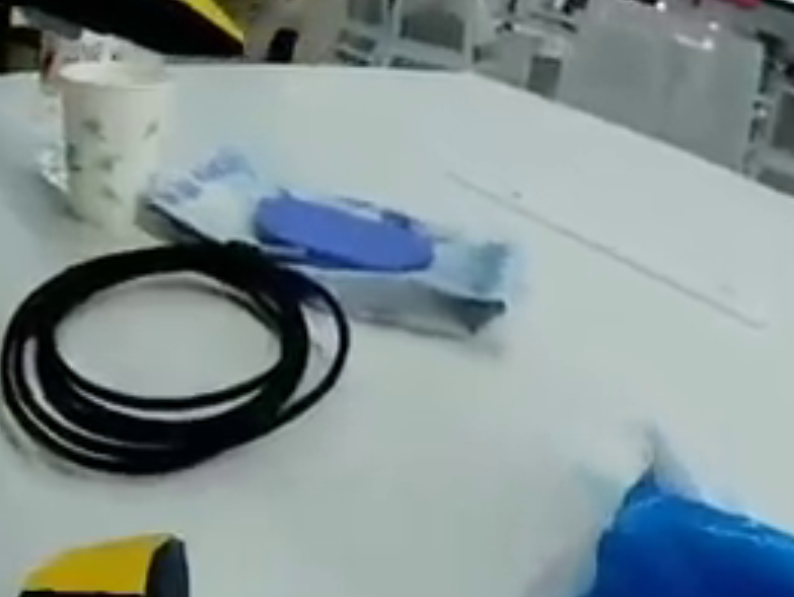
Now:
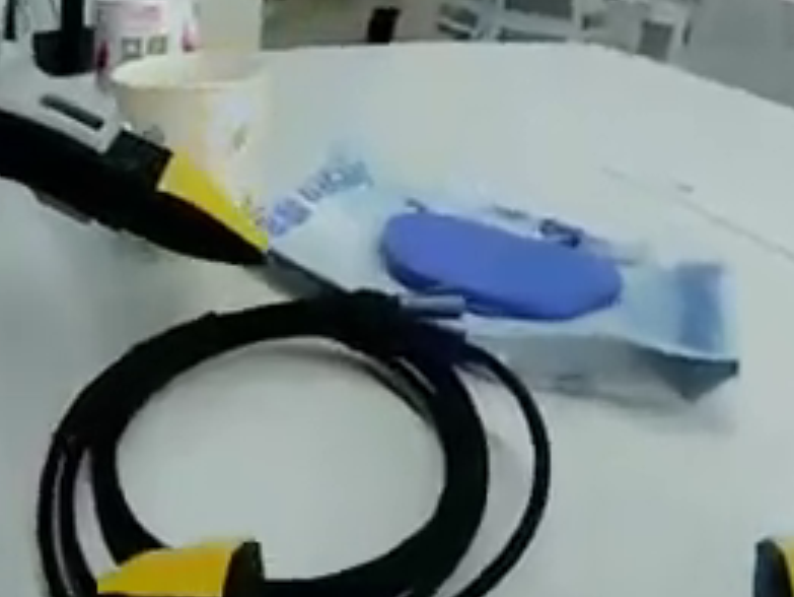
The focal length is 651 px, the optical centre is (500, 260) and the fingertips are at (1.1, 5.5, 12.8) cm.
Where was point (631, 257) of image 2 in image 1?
[446, 236]
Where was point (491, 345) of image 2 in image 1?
[325, 283]
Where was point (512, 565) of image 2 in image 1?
[315, 405]
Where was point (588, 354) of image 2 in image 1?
[399, 295]
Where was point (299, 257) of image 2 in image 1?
[190, 219]
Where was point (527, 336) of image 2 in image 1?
[354, 279]
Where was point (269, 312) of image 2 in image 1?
[164, 252]
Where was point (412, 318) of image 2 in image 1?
[270, 262]
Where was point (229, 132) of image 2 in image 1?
[144, 124]
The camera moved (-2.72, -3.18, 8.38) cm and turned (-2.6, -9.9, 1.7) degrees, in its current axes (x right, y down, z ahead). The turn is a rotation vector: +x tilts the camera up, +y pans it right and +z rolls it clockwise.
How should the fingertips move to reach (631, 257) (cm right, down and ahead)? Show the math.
Match in image 1: (446, 236)
Lens distortion: small
Without the rotation = (446, 236) rotated by (2.6, 9.9, -1.7) degrees = (558, 206)
Parallax in x = 558 - 631 = -73 px
Pixels from centre = 558 - 500 = 58 px
Depth = (focal length × move right - pixels from centre × move ahead) / parallax = (651 × (-2.72) - 58 × 8.38) / (-73) = (-1770.72 - 486.04) / (-73) = -2256.76 / (-73) = 30.9 cm
Right of the camera = (x - centre x) × depth / focal length = (631 - 500) × 30.9 / 651 = 6.2 cm
Down from the camera = (y - centre y) × depth / focal length = (257 - 260) × 30.9 / 651 = -0.1 cm
Offset = (right, down, depth) - fingertips = (6.2, -0.1, 30.9) - (1.1, 5.5, 12.8) = (5.1, -5.6, 18.1) cm
Between the fingers? no
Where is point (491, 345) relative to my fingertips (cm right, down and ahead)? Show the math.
Match in image 1: (325, 283)
Lens distortion: small
Without the rotation = (325, 283) rotated by (2.6, 9.9, -1.7) degrees = (442, 257)
Parallax in y = 257 - 345 = -88 px
Pixels from centre = 257 - 260 = -3 px
Depth = (focal length × move down - pixels from centre × move ahead) / parallax = (651 × (-3.18) - (-3) × 8.38) / (-88) = (-2070.18 - (-25.14)) / (-88) = -2045.04 / (-88) = 23.2 cm
Right of the camera = (x - centre x) × depth / focal length = (491 - 500) × 23.2 / 651 = -0.3 cm
Down from the camera = (y - centre y) × depth / focal length = (345 - 260) × 23.2 / 651 = 3.0 cm
Offset = (right, down, depth) - fingertips = (-0.3, 3.0, 23.2) - (1.1, 5.5, 12.8) = (-1.4, -2.5, 10.4) cm
Between the fingers? no
